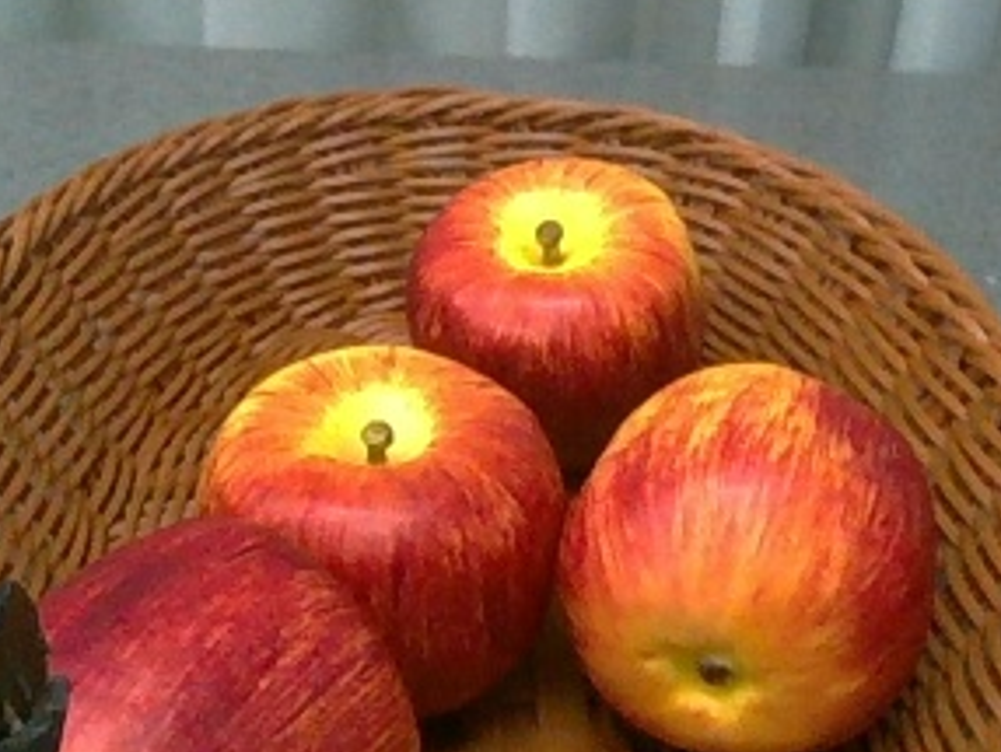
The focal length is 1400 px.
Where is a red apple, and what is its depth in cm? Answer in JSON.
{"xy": [383, 456], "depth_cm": 25.2}
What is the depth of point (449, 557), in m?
0.241
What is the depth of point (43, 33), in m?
0.657
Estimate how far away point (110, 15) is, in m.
0.675
